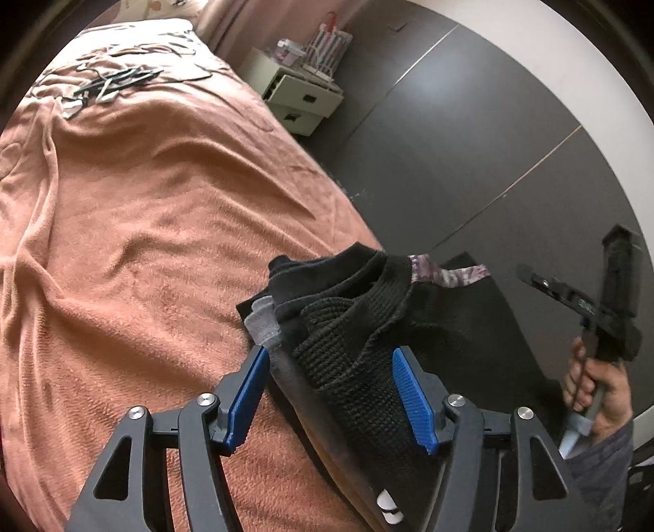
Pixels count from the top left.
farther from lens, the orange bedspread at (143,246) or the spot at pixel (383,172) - The spot at pixel (383,172).
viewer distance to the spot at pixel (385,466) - 10.3 cm.
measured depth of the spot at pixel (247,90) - 38.2 cm.
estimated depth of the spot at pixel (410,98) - 89.0 cm.
